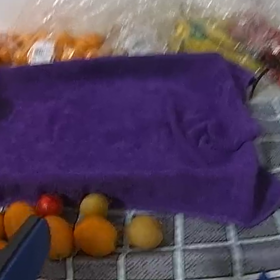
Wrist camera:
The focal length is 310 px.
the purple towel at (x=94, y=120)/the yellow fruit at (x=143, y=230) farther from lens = purple towel
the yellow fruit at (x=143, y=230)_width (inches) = 1.2
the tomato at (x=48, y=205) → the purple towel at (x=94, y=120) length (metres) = 0.133
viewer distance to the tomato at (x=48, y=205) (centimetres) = 23.9
